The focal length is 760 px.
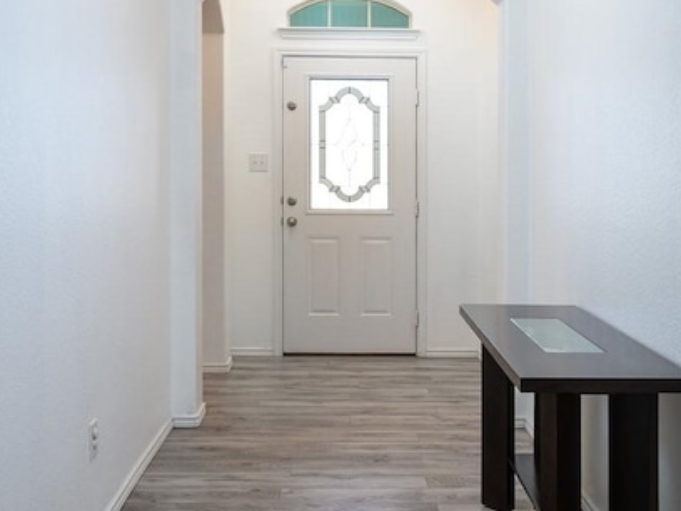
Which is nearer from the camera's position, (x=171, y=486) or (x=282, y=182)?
(x=171, y=486)

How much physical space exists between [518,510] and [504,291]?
3.86 ft

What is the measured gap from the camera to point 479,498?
265 centimetres

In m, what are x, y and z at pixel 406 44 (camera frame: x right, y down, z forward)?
(0.44, -1.40, 5.00)

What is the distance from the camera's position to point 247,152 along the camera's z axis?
5.07m

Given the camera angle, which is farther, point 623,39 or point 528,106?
point 528,106

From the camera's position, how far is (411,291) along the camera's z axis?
515 centimetres

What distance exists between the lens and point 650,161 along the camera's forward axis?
76.2 inches

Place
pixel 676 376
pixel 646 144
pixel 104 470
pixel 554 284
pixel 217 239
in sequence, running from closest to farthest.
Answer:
pixel 676 376 → pixel 646 144 → pixel 104 470 → pixel 554 284 → pixel 217 239

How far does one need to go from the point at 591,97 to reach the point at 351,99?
2.78m

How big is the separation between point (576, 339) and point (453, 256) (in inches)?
122

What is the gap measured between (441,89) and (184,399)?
272 centimetres

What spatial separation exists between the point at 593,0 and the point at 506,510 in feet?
5.55

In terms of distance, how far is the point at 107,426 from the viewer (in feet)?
8.05

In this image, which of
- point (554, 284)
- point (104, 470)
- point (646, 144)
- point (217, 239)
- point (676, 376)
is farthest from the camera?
point (217, 239)

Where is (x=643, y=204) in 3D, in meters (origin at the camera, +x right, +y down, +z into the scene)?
(0.79, -0.13, 1.97)

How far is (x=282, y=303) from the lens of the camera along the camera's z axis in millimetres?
5139

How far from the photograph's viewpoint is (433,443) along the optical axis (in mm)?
3278

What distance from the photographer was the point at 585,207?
2533 millimetres

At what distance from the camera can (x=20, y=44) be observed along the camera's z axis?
5.67 feet

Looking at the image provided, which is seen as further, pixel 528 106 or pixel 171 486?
pixel 528 106

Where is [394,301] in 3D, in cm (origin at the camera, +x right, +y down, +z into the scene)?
(37, 31, 516)

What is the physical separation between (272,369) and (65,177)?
2884 millimetres
